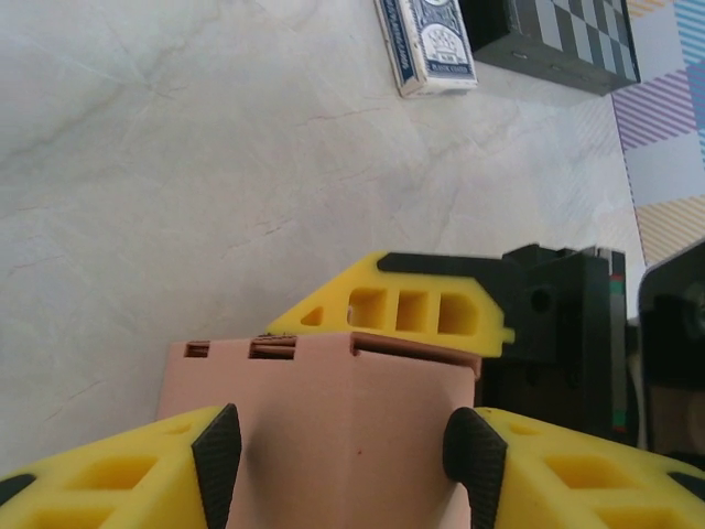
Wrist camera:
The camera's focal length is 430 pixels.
What's the camera's distance to the spot at pixel (109, 270)?
=> 5.6 inches
Need depth of the spot at pixel (255, 25) from the camera.
=> 7.6 inches
Which is closer: the spot at pixel (56, 235), the spot at pixel (647, 376)?
=> the spot at pixel (647, 376)
